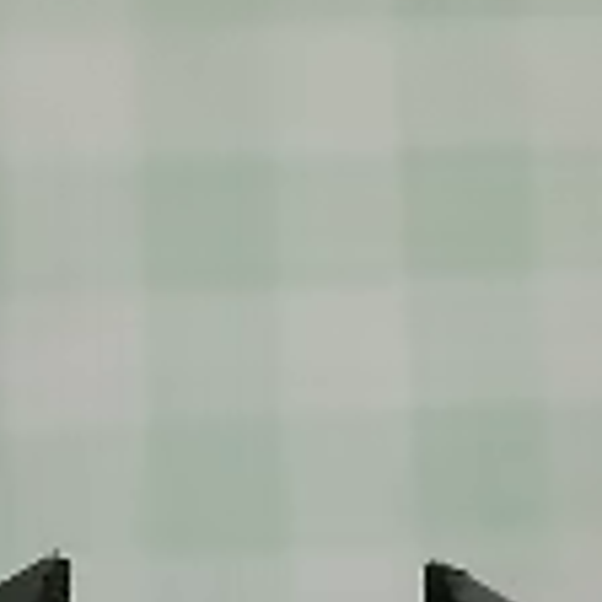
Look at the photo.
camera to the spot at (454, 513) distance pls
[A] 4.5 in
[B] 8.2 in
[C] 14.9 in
C

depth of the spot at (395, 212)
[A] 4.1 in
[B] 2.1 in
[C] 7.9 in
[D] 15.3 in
D

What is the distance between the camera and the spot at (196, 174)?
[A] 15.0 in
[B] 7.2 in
A

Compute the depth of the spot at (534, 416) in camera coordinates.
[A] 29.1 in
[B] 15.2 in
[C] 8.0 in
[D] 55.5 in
B

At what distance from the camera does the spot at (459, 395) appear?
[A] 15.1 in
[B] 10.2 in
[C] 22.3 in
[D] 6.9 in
A

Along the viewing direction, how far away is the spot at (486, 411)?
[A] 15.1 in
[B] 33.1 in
A

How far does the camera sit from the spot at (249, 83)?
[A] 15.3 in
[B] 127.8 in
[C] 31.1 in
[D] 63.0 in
A

